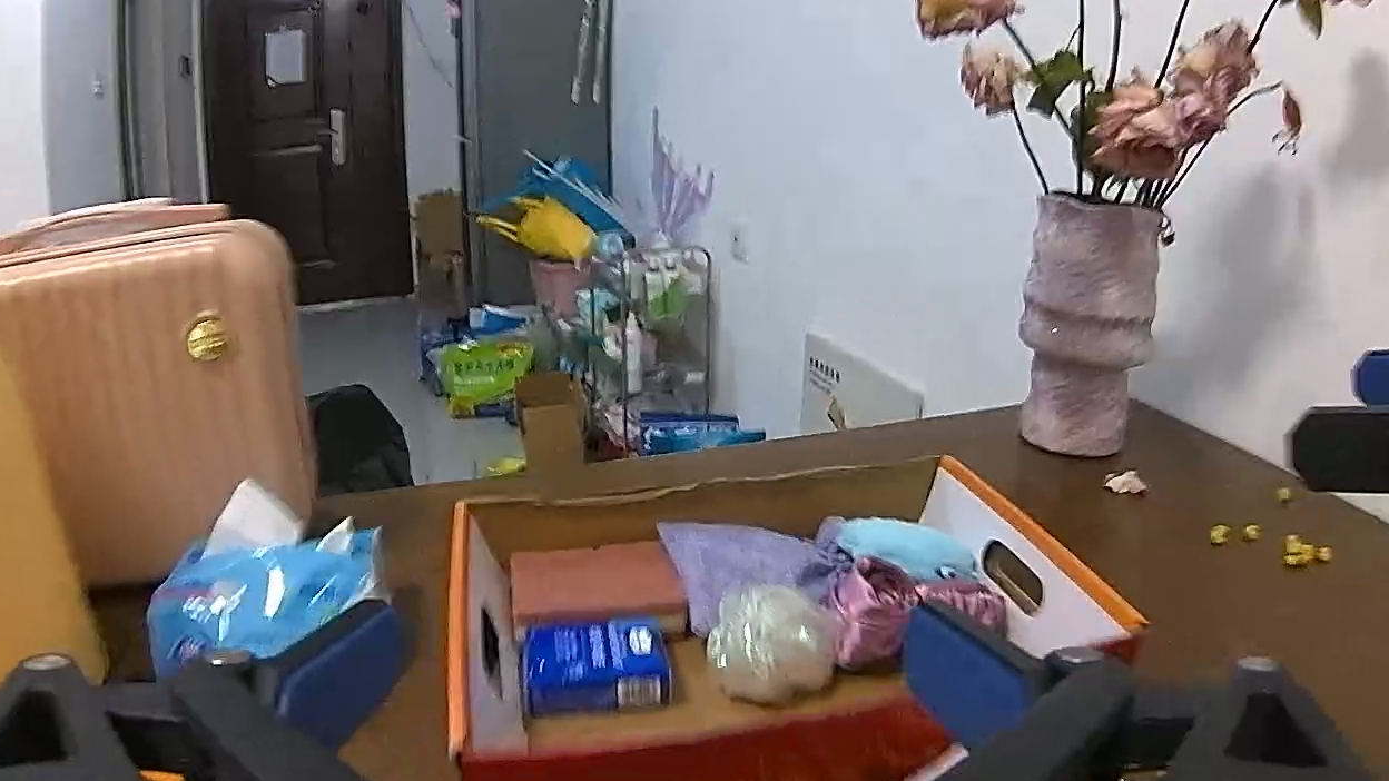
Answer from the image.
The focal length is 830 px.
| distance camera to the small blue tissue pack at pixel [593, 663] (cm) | 41.1 |
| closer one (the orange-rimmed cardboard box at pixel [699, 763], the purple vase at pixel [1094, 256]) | orange-rimmed cardboard box |
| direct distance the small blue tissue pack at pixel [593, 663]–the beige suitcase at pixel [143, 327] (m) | 0.334 |
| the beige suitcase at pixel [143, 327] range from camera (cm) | 43.7 |
